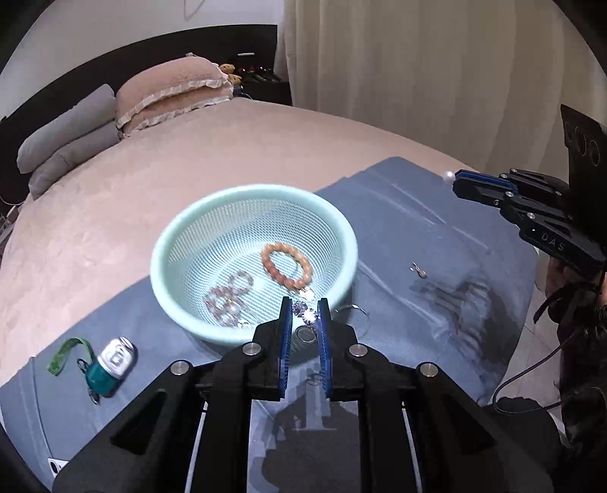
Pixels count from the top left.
In this image, which is closer: the small pendant at [419, 270] or point [210, 77]? Answer in a sentence.
=> The small pendant at [419, 270] sits closer.
How far away from the viewer does the blue cloth at [436, 235] sit? Answer in a sentence.
=> The blue cloth at [436, 235] sits about 0.331 metres away.
I'm checking: the mint green basket at [182, 235] further than 0.14 metres from the camera?
=> Yes
Could you figure out which of point [350, 133] and the crystal earring at [305, 313] is farther away? Answer in a sentence.
=> That's point [350, 133].
I want to know how far point [438, 156] is from the camera. Answer in a sentence.
=> The depth is 0.579 metres.
